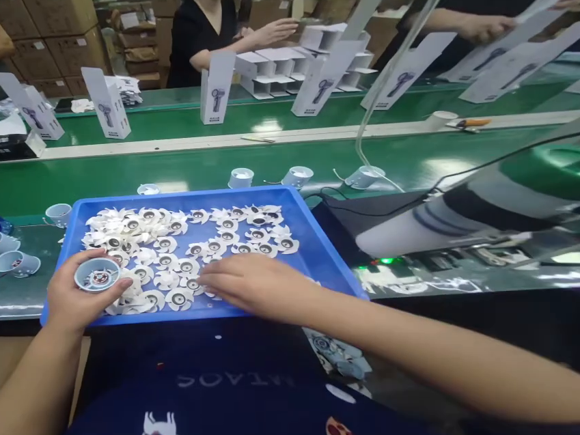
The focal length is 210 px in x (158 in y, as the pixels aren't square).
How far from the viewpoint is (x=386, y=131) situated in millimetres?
966

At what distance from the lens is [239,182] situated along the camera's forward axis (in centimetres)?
54.5

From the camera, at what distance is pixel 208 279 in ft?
0.777

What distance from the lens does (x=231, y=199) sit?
0.485 metres

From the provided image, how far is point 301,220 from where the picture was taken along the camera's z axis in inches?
18.36

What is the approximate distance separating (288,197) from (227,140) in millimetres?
401

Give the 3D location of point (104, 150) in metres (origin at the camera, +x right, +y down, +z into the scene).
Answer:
(-0.531, -0.290, 0.513)

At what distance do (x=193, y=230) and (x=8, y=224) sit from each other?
0.425 meters

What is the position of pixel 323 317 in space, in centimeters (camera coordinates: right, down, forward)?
(2.8, 12.1, 23.4)

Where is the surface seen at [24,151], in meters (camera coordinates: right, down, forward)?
(-0.746, -0.282, 0.382)

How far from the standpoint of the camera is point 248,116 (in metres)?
1.240

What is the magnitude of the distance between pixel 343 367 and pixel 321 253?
2.945 feet

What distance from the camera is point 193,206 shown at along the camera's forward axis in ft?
1.460

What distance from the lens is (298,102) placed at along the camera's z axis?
0.899 m

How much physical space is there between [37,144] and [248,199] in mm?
714

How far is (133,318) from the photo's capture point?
0.246 m

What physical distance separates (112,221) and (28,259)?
0.613ft

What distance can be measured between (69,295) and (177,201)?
12.41 inches
